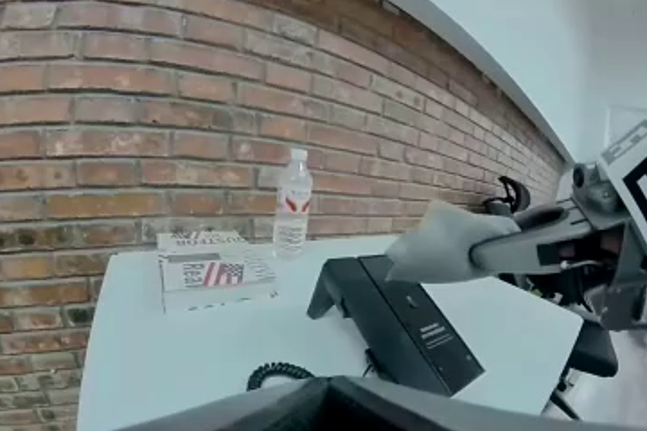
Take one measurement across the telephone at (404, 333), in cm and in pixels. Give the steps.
Physical span: about 19.9 cm
Opposite edges: (323, 265), (464, 385)
Span in pixels = sqrt((464 - 323)^2 + (385 - 265)^2) = 185 px
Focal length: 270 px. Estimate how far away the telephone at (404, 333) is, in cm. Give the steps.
Depth = focal length * physical span / span in pixels = 270 * 19.9 / 185 = 29.0 cm
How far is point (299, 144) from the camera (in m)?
0.627
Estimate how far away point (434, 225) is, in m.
0.247
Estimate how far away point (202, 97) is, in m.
0.477
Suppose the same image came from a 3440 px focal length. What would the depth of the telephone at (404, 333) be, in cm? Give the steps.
Depth = focal length * physical span / span in pixels = 3440 * 19.9 / 185 = 370.0 cm
